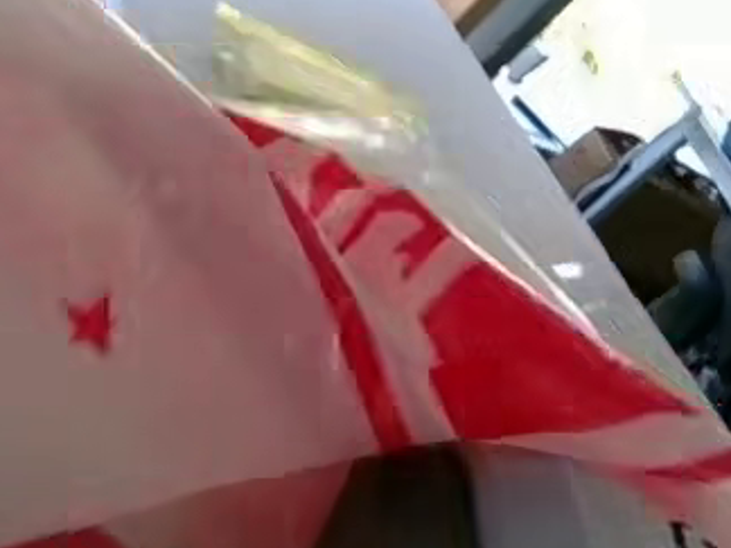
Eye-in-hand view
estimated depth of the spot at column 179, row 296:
9.0 cm
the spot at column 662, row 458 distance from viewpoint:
8.4 cm
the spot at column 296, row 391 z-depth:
8.7 cm
